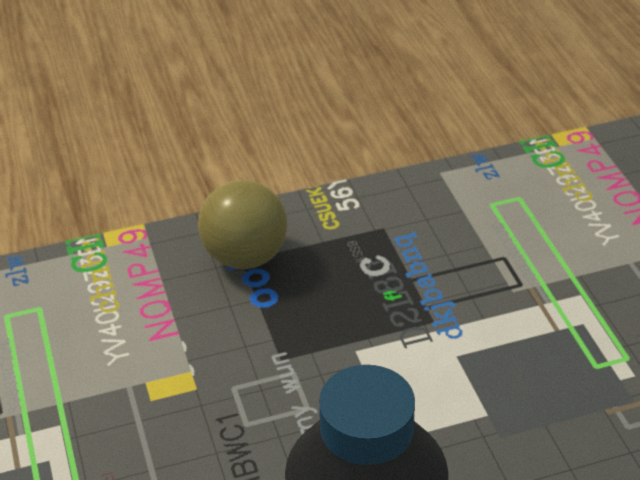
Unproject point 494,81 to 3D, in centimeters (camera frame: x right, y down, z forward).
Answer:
(27.6, -25.1, 198.5)

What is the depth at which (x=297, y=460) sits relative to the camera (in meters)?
0.412

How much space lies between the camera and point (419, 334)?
22.73 inches

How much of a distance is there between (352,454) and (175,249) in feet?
0.842

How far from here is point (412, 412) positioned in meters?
0.388

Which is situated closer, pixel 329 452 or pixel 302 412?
pixel 329 452

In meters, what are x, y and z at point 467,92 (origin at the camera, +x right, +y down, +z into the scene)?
(0.231, -0.231, 1.965)

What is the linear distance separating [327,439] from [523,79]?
1657mm

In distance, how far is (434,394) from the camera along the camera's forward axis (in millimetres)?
551

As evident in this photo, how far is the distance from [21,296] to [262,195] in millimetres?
126

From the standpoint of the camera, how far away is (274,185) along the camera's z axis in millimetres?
1807

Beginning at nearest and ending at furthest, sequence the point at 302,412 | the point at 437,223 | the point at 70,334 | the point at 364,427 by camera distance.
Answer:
1. the point at 364,427
2. the point at 302,412
3. the point at 70,334
4. the point at 437,223

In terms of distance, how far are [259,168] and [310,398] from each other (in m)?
1.300

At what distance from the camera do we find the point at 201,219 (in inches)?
23.40

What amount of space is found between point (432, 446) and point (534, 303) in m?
0.192

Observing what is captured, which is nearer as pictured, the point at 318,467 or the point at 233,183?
the point at 318,467

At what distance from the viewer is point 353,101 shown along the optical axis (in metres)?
1.953

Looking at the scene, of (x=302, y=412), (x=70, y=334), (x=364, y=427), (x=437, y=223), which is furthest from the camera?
(x=437, y=223)

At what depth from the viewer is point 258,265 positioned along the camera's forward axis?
0.601 m

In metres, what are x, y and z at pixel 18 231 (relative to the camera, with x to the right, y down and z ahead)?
(-0.419, -0.012, 1.745)

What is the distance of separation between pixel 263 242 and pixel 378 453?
0.215 metres

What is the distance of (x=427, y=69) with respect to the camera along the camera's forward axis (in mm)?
2013

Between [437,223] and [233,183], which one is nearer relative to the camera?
[233,183]
